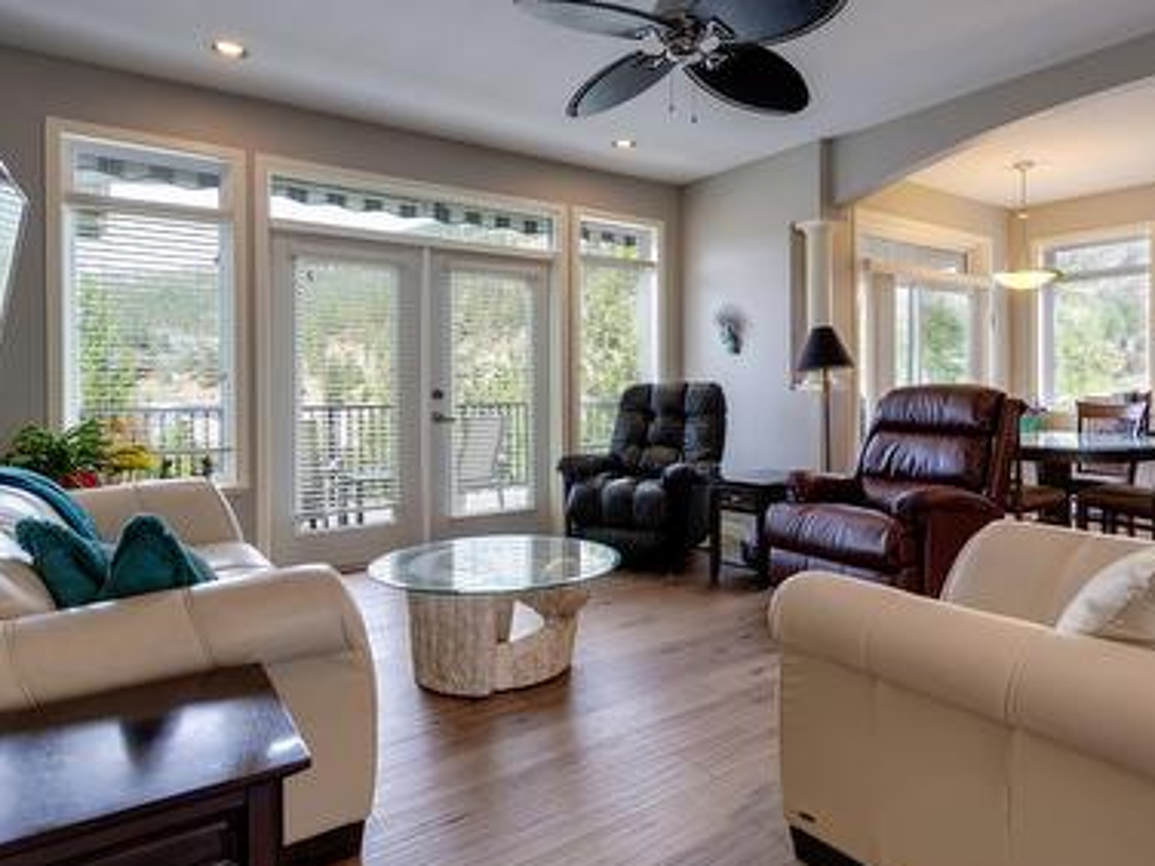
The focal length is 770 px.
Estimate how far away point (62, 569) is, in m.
1.61
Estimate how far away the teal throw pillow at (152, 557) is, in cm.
161.6
